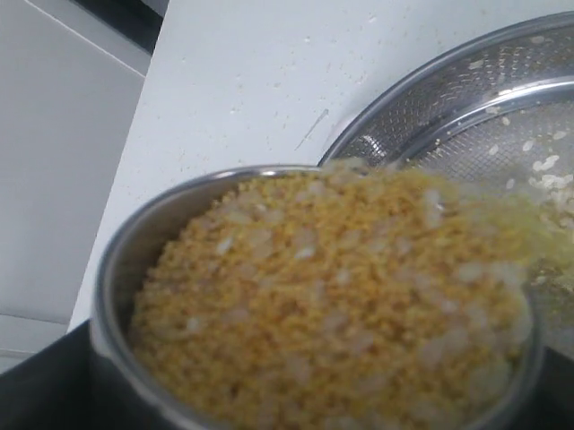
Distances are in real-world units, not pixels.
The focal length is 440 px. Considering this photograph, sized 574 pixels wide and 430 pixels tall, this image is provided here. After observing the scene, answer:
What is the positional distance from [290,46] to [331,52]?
5.4cm

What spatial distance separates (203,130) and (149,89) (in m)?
0.164

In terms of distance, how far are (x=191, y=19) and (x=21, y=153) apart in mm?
475

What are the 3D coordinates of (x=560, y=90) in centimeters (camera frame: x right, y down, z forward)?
(11.8, -4.5, 19.1)

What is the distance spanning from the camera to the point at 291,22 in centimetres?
38.4

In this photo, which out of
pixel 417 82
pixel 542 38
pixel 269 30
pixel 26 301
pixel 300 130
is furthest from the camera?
pixel 26 301

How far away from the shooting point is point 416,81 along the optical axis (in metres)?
0.207

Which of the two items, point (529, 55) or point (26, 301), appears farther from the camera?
point (26, 301)

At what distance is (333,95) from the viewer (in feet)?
1.027

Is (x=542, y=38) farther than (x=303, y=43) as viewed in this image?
No

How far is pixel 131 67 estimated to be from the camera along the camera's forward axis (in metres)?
1.019

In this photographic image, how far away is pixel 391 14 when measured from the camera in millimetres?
303

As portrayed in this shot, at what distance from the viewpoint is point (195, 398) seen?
67mm

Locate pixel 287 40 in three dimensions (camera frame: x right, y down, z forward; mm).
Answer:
(2, -132, 378)

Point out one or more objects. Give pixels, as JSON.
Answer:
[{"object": "small steel cup", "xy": [115, 270]}]

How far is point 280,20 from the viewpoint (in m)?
0.399

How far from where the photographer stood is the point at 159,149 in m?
0.449
